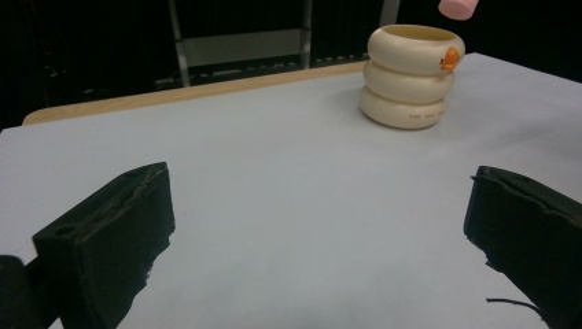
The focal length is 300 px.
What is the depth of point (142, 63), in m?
1.593
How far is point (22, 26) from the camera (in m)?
0.997
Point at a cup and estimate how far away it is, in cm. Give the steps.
Location: (415, 51)
Endpoints: (364, 69), (453, 83)
Span in pixels = sqrt((453 - 364)^2 + (83 - 69)^2) = 90 px
Real span: about 9.8 cm
Depth = focal length * real span / span in pixels = 300 * 9.8 / 90 = 32.7 cm
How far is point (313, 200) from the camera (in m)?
0.248
